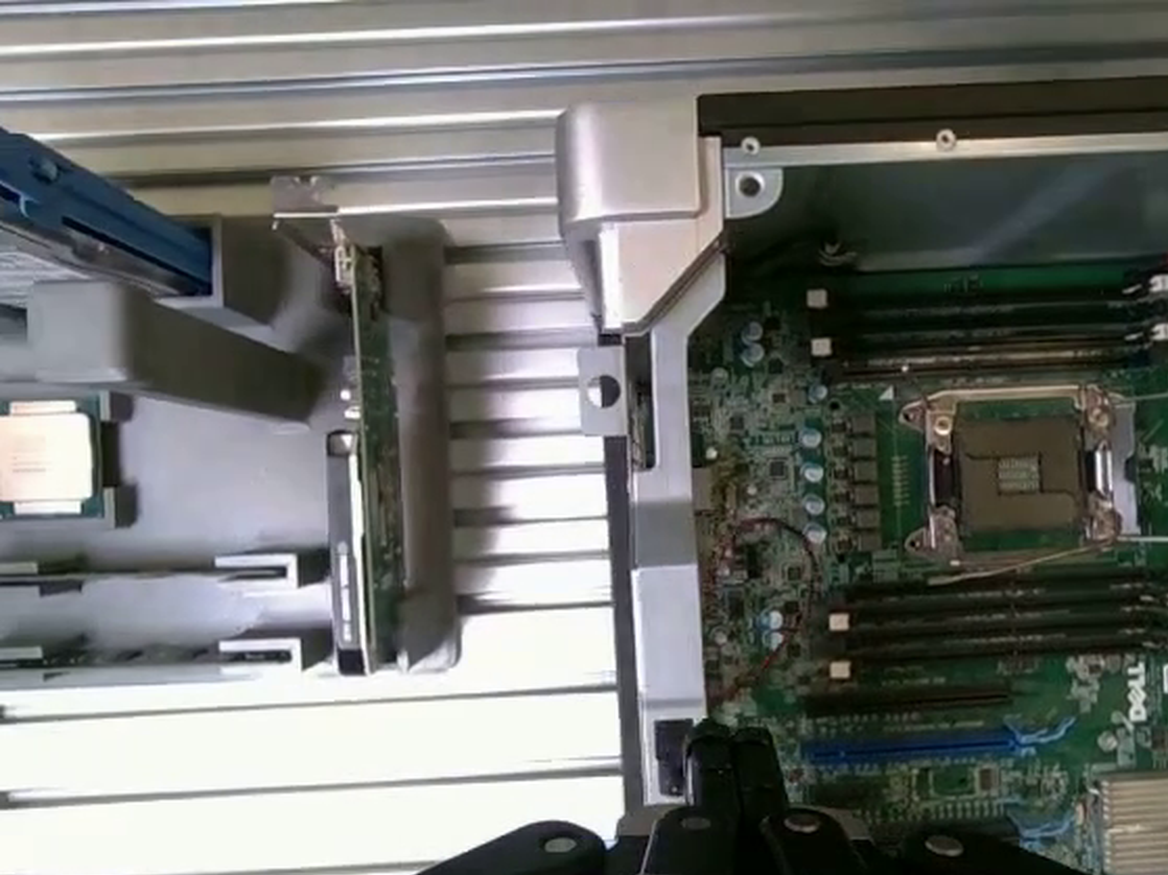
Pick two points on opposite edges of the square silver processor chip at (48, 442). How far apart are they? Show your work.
Real span ≈ 4.7 cm
Edge pixels: (48, 401), (48, 510)
Span in the image = 510 - 401 = 109 px
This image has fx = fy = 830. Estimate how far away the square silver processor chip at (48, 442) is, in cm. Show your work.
Distance = focal length × real span / span in the image = 830 × 4.7 / 109 = 35.8 cm
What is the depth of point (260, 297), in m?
0.355
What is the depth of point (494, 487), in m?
0.377
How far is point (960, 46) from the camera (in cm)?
36.6
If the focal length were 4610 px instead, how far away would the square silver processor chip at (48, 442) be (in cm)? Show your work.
Distance = focal length × real span / span in the image = 4610 × 4.7 / 109 = 198.8 cm
